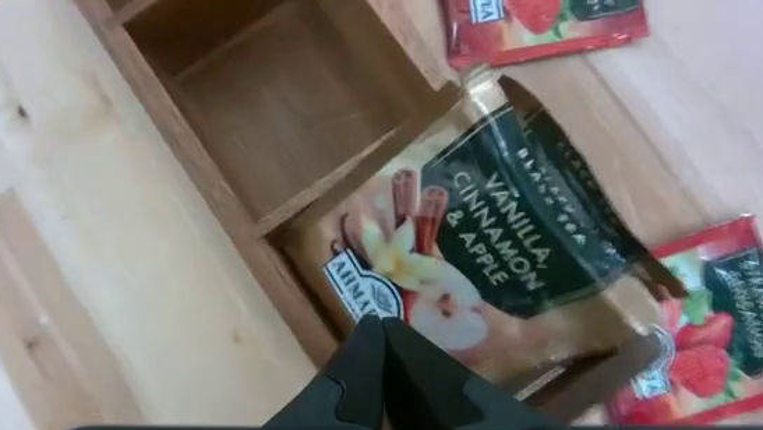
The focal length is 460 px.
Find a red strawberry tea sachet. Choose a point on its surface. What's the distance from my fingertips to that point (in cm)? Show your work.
Where the fingertips would meet: at (385, 333), depth ≈ 10.9 cm
Red strawberry tea sachet: at (505, 32), depth ≈ 17.4 cm
Ahead = object depth − fingertip depth = 17.4 − 10.9 = 6.5 cm
Right of the fingertips ≈ 5.3 cm
Down from the fingertips ≈ -10.4 cm
Straight-line distance = √(ahead² + right² + down²) = √(6.5² + 5.3² + (-10.4)²) = 13.4 cm
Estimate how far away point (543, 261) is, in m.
0.096
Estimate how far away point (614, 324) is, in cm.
9.5
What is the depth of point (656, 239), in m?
0.169
